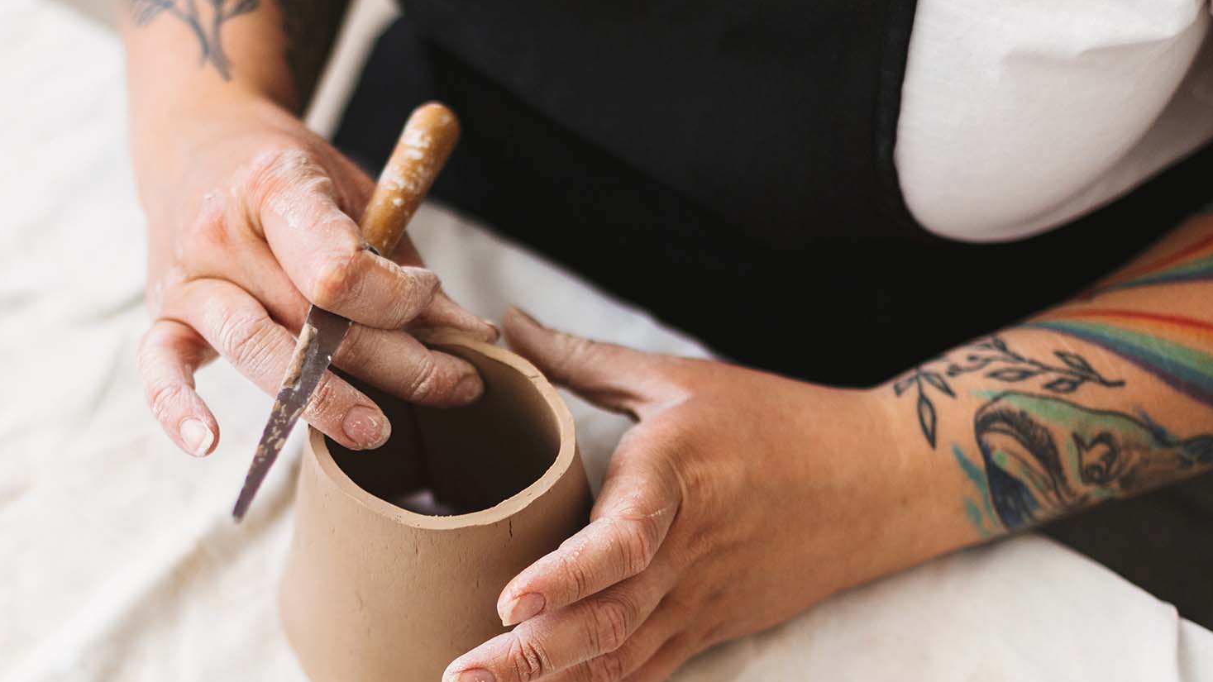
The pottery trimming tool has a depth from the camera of 57.7 cm.
